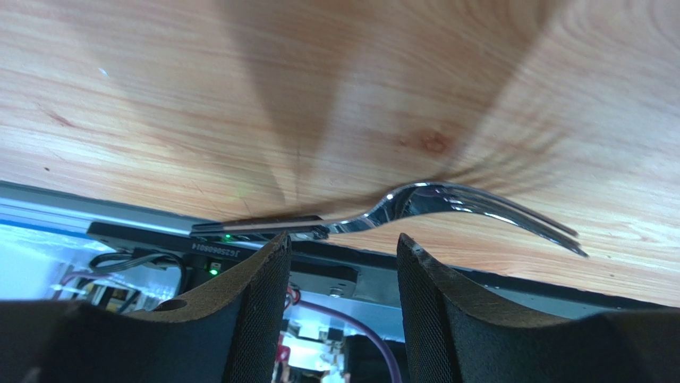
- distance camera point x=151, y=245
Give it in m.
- 0.254 m
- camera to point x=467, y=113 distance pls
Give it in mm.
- 87 mm
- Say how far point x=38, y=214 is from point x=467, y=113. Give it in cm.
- 31.6 cm
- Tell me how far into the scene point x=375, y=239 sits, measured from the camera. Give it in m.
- 0.186 m
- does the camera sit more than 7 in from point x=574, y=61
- No
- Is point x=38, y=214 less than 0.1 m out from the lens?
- No
